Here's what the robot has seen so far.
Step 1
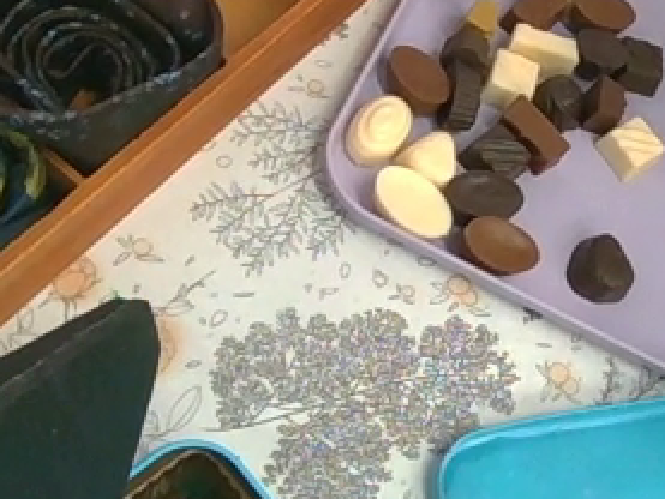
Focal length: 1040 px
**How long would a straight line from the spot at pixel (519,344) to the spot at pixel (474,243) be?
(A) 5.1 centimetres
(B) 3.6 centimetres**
A

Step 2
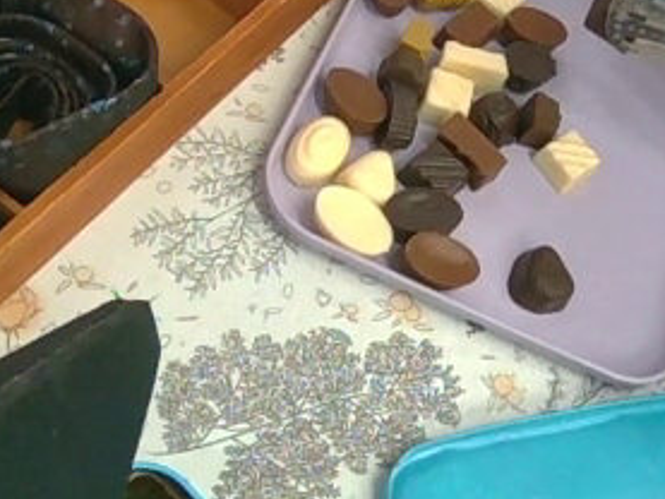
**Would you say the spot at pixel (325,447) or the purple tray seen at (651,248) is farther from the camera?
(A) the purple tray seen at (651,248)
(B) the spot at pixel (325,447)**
A

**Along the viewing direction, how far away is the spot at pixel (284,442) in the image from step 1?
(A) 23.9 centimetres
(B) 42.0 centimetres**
B

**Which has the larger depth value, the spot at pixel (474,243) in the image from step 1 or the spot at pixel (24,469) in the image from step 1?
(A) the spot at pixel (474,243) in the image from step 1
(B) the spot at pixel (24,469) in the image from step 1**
A

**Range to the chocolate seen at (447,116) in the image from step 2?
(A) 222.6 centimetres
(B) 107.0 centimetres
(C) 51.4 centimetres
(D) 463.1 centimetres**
C

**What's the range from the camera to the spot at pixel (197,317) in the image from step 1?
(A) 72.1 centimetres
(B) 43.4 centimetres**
B

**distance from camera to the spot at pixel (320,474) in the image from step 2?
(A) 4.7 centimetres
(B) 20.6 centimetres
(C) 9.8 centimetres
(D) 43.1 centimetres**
D

